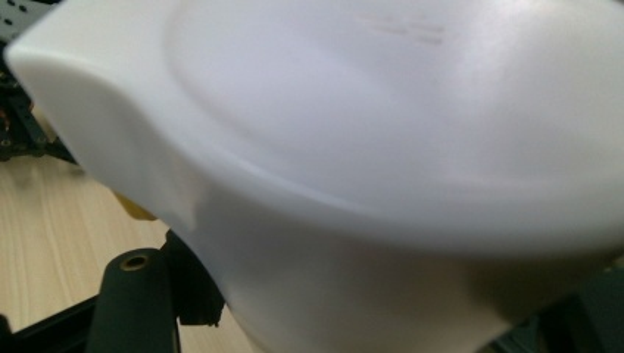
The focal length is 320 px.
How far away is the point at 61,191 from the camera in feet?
0.915

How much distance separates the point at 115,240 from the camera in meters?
0.249

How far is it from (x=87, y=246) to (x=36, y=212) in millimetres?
65

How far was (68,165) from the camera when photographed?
0.299 meters

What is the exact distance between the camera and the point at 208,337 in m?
0.202

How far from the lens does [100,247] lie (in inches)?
9.65

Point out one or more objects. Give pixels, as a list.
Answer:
- white lid (383, 147)

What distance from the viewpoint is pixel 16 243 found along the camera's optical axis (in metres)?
0.248

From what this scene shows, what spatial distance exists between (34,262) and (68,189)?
0.227 feet

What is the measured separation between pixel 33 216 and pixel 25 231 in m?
0.014

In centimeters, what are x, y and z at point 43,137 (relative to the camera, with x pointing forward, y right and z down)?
(26.2, -22.1, -3.2)

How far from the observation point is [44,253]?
0.242 metres

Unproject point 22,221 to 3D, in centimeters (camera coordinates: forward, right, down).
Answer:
(26.1, -23.7, 3.7)

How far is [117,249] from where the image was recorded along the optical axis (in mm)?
245
